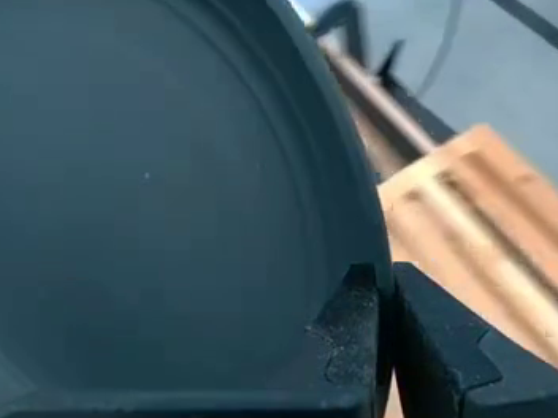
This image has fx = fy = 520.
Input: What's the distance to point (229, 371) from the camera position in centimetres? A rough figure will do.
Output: About 14 centimetres from the camera.
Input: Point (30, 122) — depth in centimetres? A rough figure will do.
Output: It's roughly 14 centimetres from the lens.
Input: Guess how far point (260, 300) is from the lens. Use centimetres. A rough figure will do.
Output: About 13 centimetres from the camera.
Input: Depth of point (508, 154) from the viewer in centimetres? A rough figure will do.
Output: It's roughly 35 centimetres from the lens.
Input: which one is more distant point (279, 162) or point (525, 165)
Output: I'd go with point (525, 165).
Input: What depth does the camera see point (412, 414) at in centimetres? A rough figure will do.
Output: About 8 centimetres from the camera.
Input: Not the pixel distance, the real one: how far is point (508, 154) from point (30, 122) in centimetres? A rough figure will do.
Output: approx 31 centimetres
